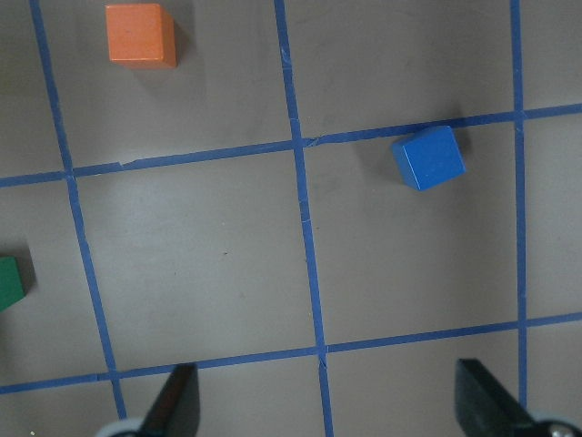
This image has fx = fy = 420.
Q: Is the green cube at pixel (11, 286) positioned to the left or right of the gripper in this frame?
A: left
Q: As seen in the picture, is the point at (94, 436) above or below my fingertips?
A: below
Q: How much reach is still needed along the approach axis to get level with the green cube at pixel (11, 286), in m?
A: around 0.288 m
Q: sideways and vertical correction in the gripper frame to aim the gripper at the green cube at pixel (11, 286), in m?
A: left: 0.315 m; down: 0.047 m
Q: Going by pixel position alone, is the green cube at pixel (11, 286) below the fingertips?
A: no
